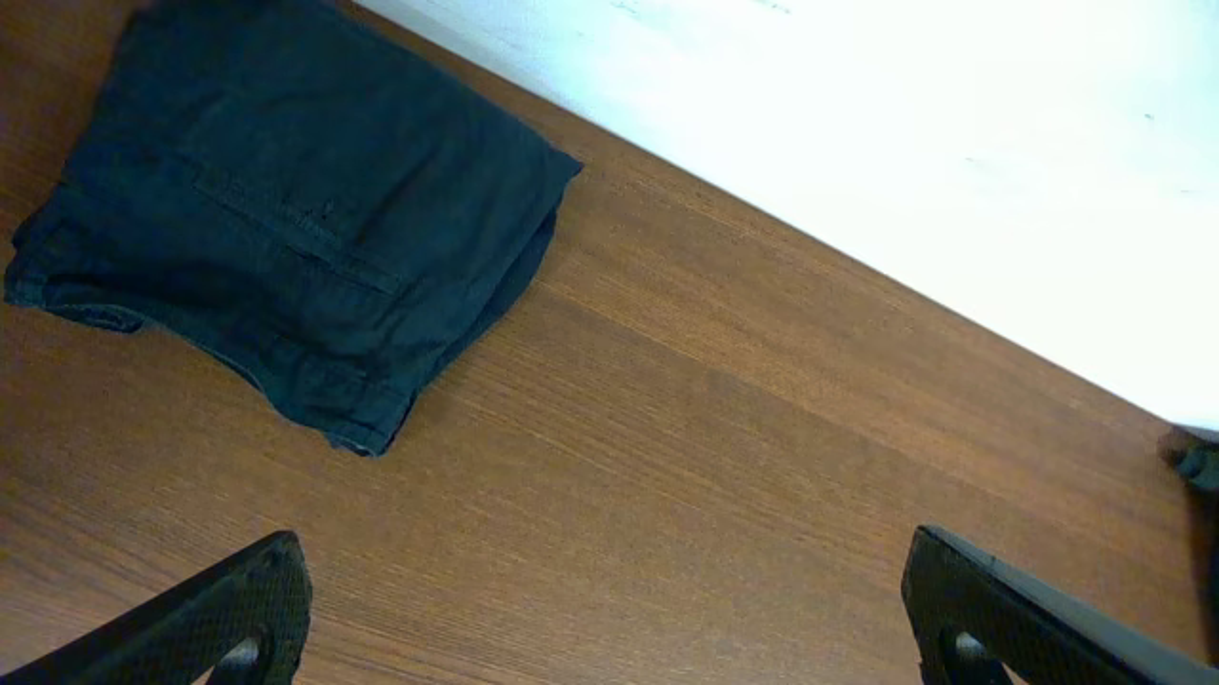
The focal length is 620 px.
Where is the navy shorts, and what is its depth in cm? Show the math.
Pixel: (298, 210)
Edge pixels: (218, 358), (388, 43)
Size in the image = √((388 − 218)² + (358 − 43)²) = 358 px
True size ≈ 22.5 cm
Distance = focal length × true size ÷ size in the image = 620 × 22.5 ÷ 358 = 39.0 cm
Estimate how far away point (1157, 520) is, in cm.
57.3
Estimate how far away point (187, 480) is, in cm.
36.1
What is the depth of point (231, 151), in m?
0.36
